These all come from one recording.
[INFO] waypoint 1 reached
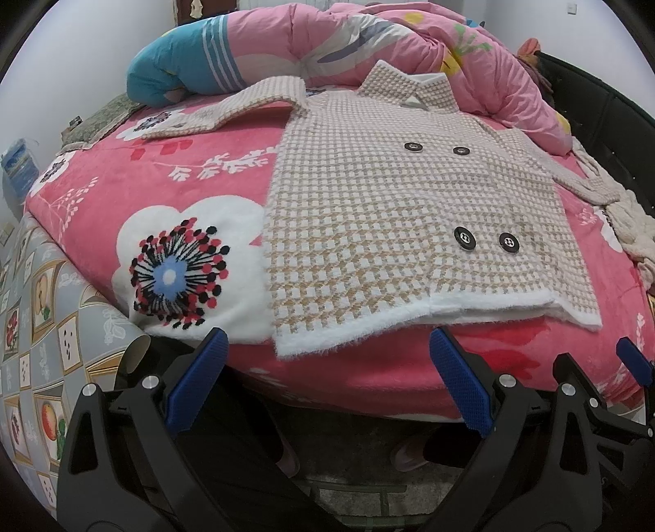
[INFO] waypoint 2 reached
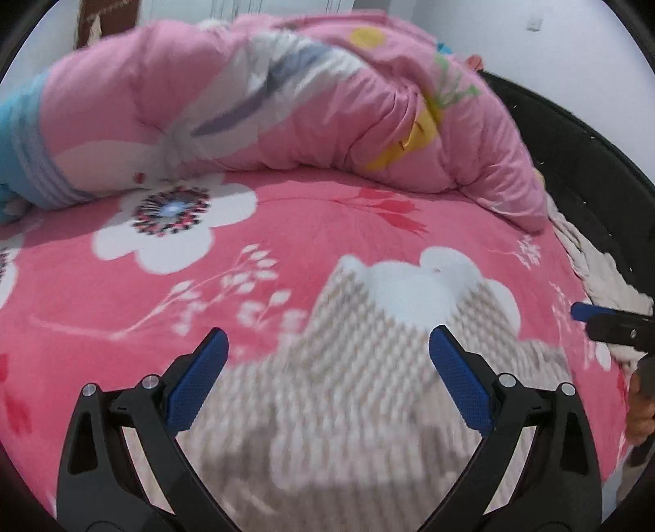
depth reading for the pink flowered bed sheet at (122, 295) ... 20.4 centimeters
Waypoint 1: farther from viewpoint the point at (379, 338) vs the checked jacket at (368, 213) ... the checked jacket at (368, 213)
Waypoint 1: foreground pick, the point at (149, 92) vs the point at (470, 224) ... the point at (470, 224)
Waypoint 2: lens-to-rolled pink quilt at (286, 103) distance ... 30.5 centimeters
